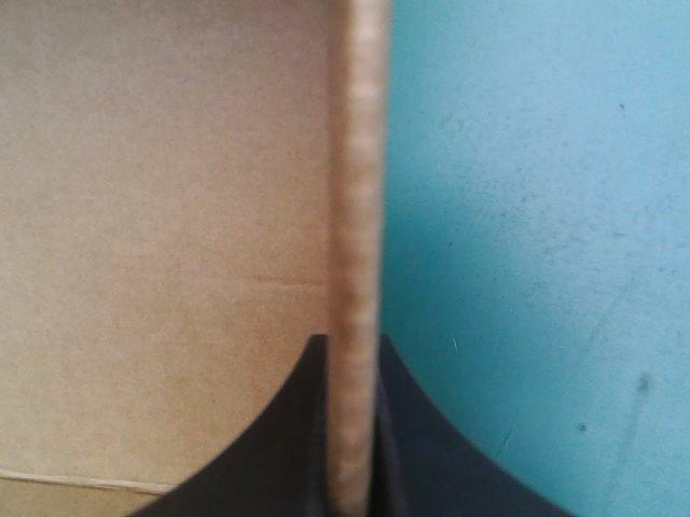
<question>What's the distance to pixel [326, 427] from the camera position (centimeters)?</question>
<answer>About 8.2 cm.</answer>
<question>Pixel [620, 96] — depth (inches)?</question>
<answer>About 11.3 in.</answer>
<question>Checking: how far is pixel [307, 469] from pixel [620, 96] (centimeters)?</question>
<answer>About 28.6 cm.</answer>
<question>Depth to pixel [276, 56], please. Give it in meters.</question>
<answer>About 0.167 m.</answer>
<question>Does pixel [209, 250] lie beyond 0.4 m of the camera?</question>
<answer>No.</answer>
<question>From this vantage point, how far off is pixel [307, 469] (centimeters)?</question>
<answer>About 7.0 cm.</answer>
